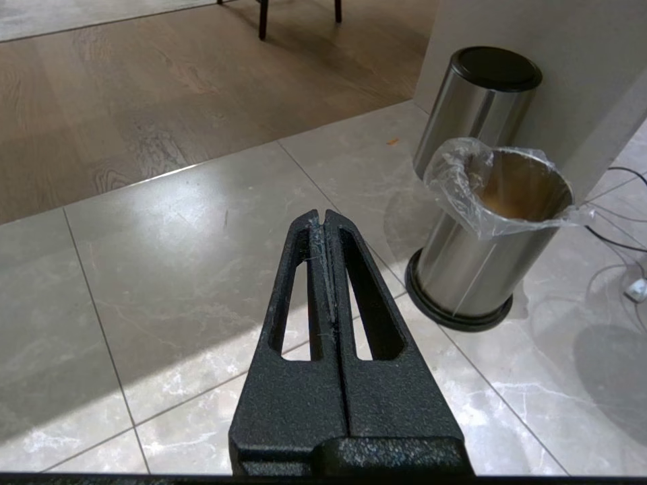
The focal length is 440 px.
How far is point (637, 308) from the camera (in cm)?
96.6
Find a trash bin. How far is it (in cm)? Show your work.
Position in the image: (501, 190)
Opposite edges: (412, 298), (543, 153)
Size in the image = √((543 − 412)² + (298 − 153)²) = 195 px
Physical size ≈ 37.8 cm
Depth = focal length × physical size / size in the image = 440 × 37.8 / 195 = 85.3 cm
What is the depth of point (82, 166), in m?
1.227
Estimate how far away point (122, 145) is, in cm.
130.0
